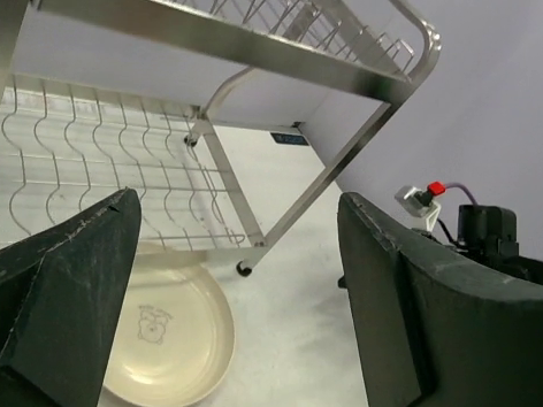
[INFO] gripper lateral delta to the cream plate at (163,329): left: 9.9 centimetres
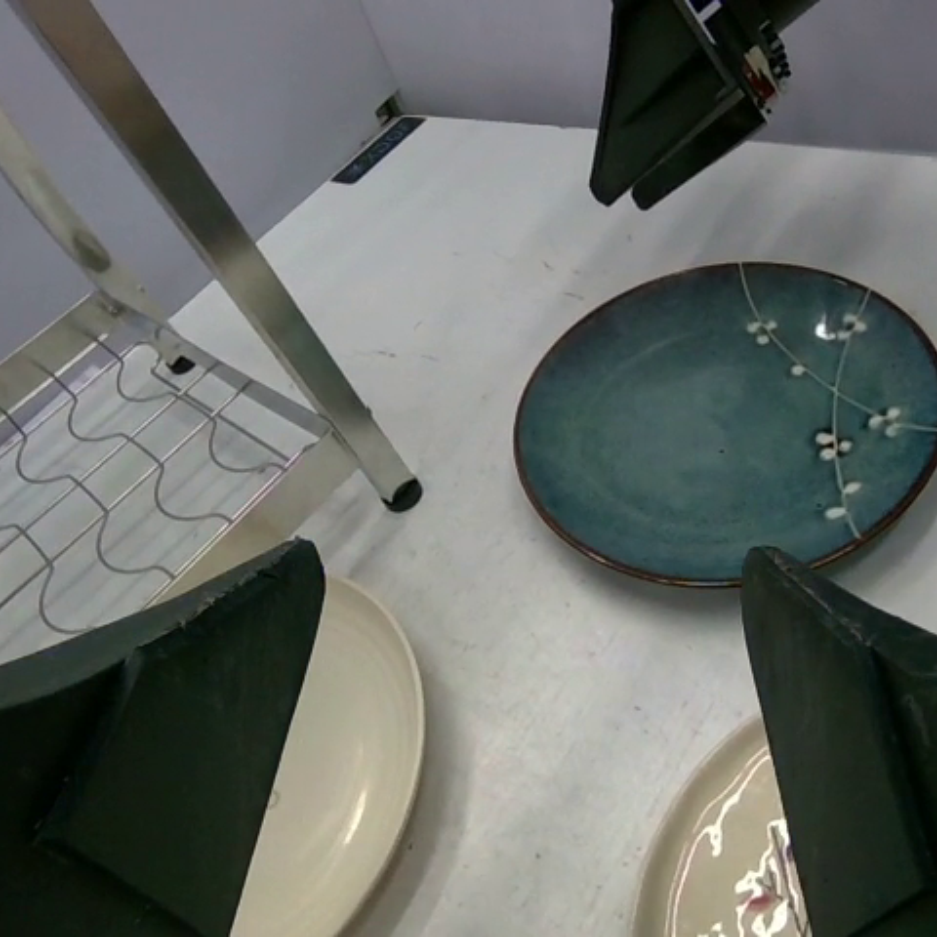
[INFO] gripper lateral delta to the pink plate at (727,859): right: 6.8 centimetres
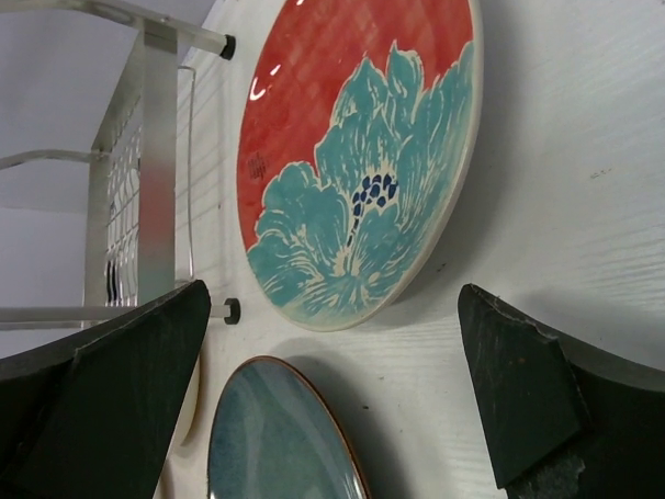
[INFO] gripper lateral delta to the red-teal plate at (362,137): right: 1.2 centimetres
